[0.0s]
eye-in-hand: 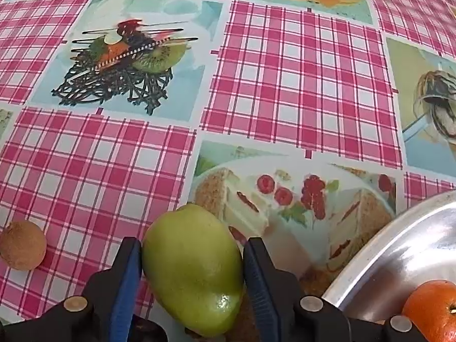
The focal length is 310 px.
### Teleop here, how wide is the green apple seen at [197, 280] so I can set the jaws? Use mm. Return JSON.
{"result_mm": 37}

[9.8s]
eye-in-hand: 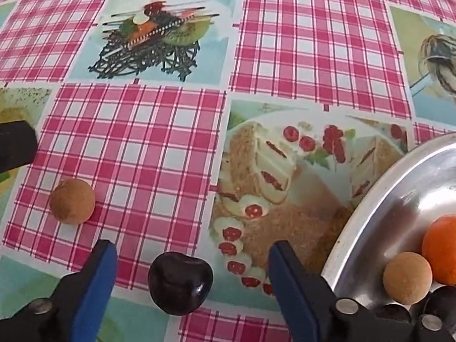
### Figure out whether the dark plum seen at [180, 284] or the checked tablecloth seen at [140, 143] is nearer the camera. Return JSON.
{"result": "dark plum"}

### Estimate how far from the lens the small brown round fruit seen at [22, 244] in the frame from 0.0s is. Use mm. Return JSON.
{"result_mm": 127}

